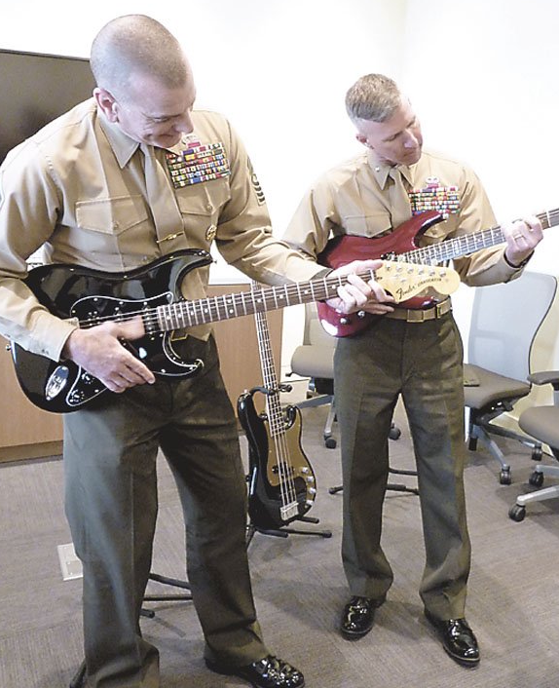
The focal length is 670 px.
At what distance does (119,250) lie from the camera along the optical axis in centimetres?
147

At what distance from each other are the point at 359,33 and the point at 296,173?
938 mm

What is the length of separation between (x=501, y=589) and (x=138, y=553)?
131cm

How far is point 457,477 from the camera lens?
6.24ft

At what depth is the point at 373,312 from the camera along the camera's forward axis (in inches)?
66.6

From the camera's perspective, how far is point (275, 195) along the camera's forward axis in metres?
4.10

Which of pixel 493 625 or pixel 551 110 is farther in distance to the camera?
pixel 551 110

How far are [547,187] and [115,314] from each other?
2.59m

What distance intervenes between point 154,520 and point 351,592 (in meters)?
0.75

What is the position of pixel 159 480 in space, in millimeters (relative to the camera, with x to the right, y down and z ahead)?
(-538, 613, 3029)

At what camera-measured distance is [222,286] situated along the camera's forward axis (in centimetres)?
340

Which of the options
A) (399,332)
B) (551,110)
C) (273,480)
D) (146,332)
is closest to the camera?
(146,332)

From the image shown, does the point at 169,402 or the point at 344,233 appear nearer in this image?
the point at 169,402

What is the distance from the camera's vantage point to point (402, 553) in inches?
97.6

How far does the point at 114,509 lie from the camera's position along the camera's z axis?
1.52 metres

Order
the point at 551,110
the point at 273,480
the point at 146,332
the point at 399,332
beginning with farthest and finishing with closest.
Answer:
1. the point at 551,110
2. the point at 273,480
3. the point at 399,332
4. the point at 146,332

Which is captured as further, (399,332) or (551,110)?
(551,110)

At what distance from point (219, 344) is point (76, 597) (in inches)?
61.8

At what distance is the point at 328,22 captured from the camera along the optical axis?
401cm

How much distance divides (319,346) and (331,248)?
68.3 inches

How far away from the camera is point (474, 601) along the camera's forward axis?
2186mm

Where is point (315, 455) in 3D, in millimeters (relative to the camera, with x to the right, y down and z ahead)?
(177, 556, 3367)

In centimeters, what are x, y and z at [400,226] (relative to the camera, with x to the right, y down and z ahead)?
(33, -32, 186)
